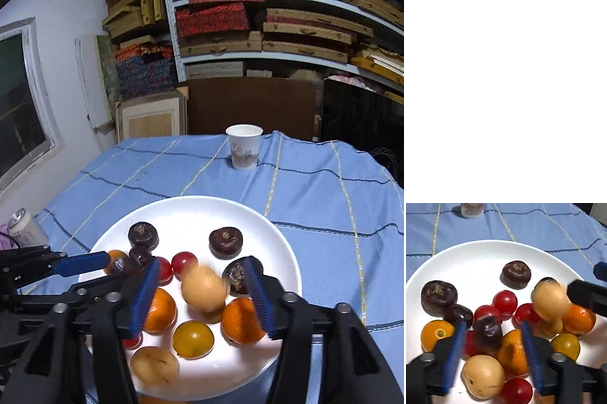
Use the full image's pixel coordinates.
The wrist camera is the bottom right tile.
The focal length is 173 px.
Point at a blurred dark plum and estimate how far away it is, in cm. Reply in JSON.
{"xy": [488, 332], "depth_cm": 14.1}
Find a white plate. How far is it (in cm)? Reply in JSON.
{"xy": [467, 250], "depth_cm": 24.4}
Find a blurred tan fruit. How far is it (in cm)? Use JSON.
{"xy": [550, 299], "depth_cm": 16.4}
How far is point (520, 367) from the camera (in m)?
0.139
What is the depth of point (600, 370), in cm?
6.3
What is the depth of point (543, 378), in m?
0.066
